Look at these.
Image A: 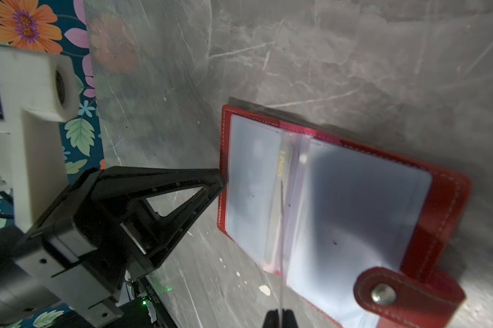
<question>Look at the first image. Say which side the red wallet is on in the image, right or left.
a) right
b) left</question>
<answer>a</answer>
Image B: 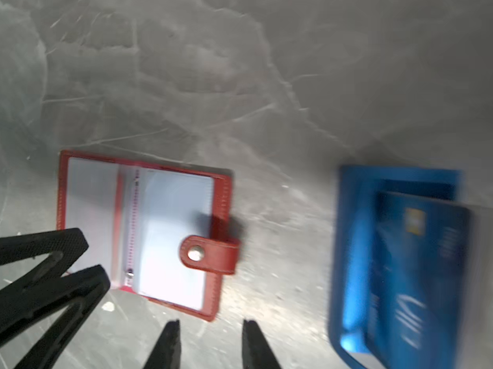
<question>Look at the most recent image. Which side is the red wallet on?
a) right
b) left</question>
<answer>b</answer>
